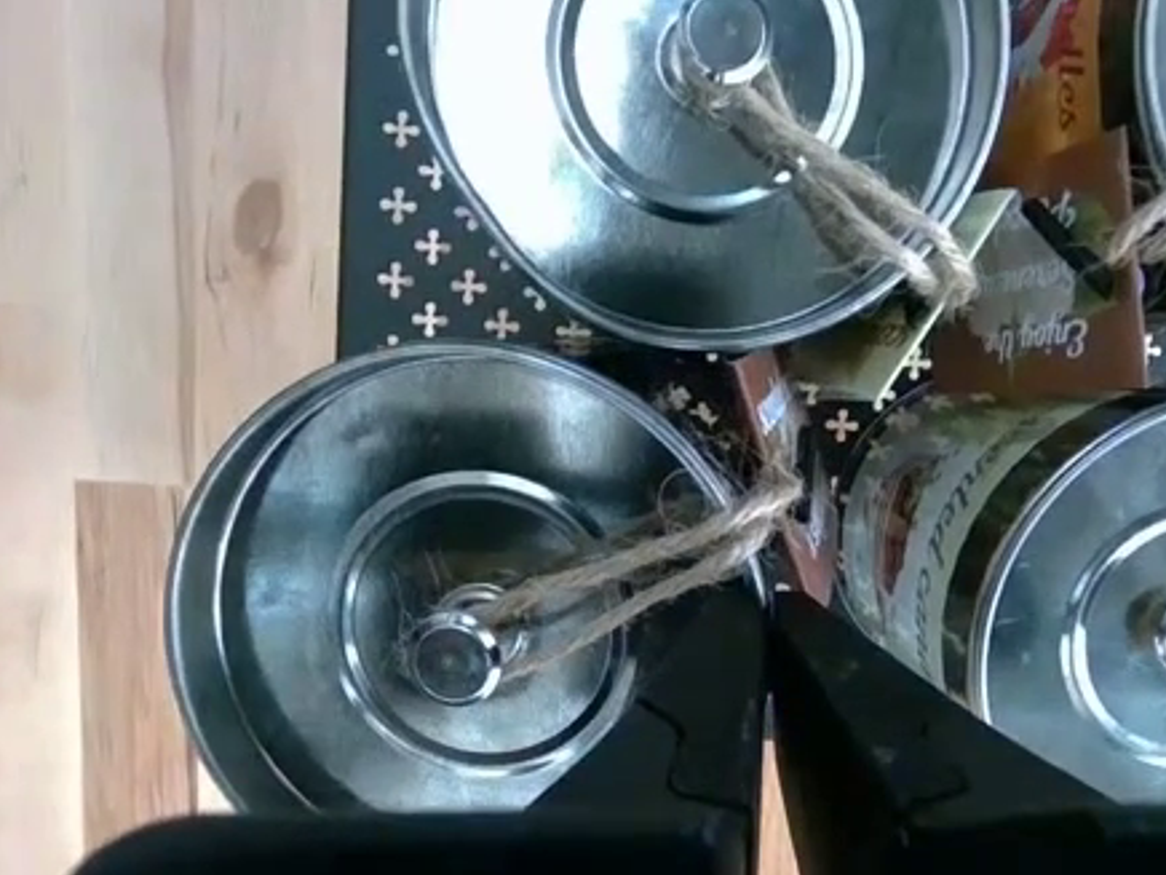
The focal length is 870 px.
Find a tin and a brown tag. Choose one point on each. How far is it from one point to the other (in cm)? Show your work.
Tin: at (656, 228), depth ≈ 14.0 cm
Brown tag: at (1046, 341), depth ≈ 13.6 cm
Offset across the image ≈ 6.4 cm
Depth offset = 14.0 − 13.6 = 0.4 cm
Straight-line distance = √(offset across the image² + depth offset²) = √(6.4² + 0.4²) = 6.4 cm
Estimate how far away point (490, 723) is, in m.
0.125
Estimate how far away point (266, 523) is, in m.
0.122
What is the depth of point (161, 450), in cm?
32.5
